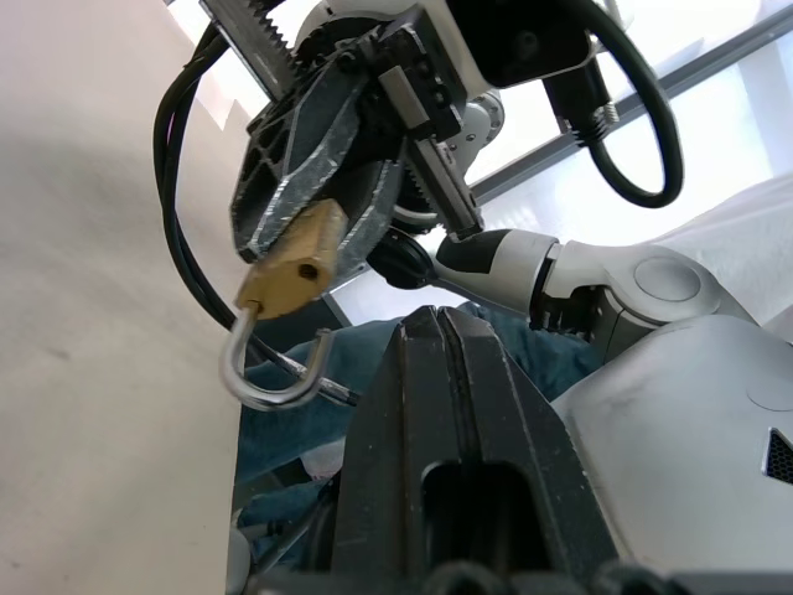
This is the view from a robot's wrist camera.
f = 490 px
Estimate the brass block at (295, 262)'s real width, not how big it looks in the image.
0.015 meters.
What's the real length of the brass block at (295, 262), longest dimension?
0.030 meters.
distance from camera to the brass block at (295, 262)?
0.098 meters.
